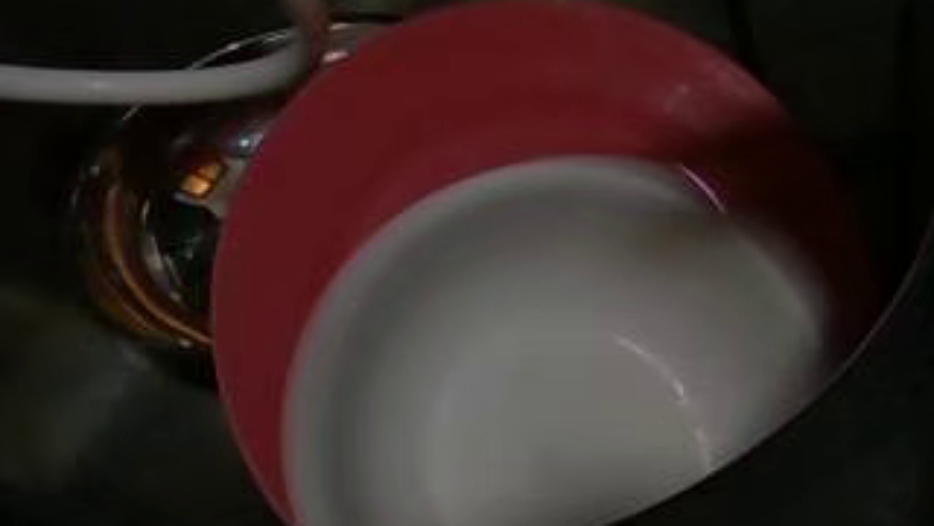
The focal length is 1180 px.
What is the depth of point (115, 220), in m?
0.418
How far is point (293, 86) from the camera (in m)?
0.374
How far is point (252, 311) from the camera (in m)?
0.317
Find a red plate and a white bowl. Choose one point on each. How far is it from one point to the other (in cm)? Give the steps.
Red plate: pixel (491, 83), depth ≈ 33.8 cm
White bowl: pixel (483, 337), depth ≈ 32.5 cm
Gap across the image ≈ 7.4 cm
Depth gap = 33.8 − 32.5 = 1.3 cm
Total distance = √(gap across the image² + depth gap²) = √(7.4² + 1.3²) = 7.5 cm
